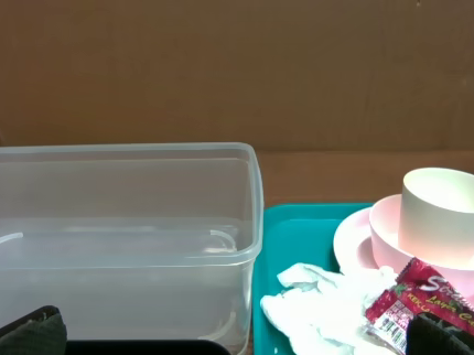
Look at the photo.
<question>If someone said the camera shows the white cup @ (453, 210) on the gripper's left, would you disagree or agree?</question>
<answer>Disagree.</answer>
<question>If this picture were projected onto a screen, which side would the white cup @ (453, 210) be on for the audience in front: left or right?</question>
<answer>Right.</answer>
